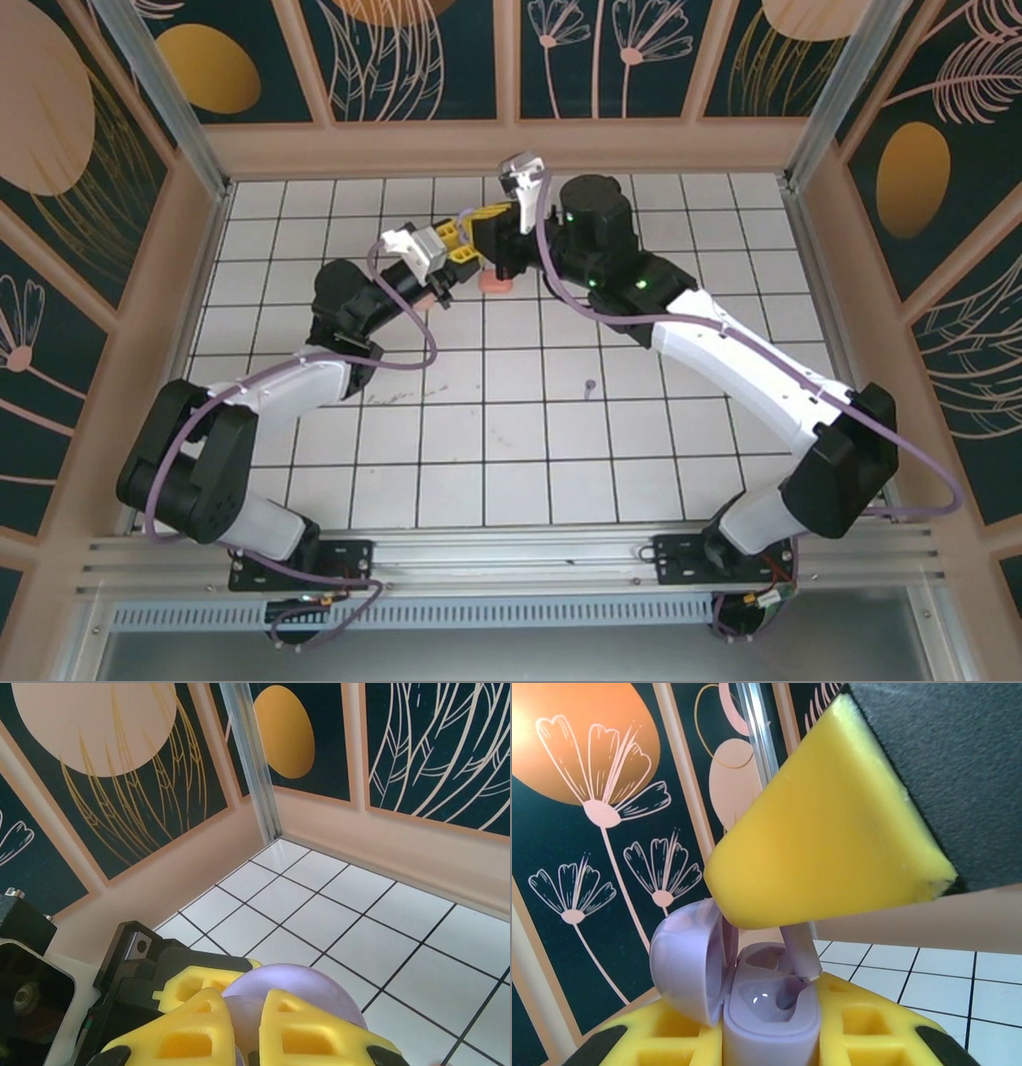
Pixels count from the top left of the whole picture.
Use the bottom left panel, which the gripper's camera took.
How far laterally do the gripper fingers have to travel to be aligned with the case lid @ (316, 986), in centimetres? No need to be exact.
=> Right: 2 centimetres
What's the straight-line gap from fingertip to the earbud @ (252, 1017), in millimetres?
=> About 4 millimetres
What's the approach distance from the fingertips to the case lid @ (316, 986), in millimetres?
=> About 7 millimetres
